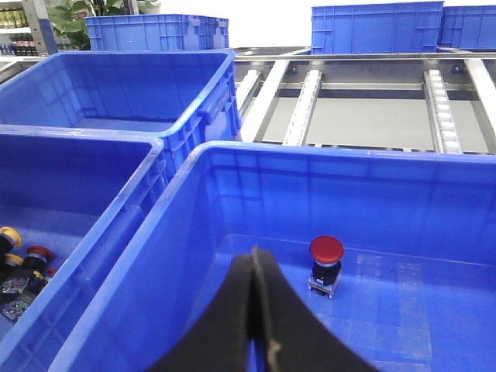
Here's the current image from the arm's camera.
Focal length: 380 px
Could you tell me the width of the red button at x=326, y=248 in cm? Leave out the unit.
Answer:
4
I'm trying to tell which is farther from the camera, the supply crate at x=400, y=27 or the red button at x=326, y=248.
Answer:
supply crate
What depth would a depth sensor at the camera report for the box at x=78, y=193 in cm? Leave out the unit.
Answer:
62
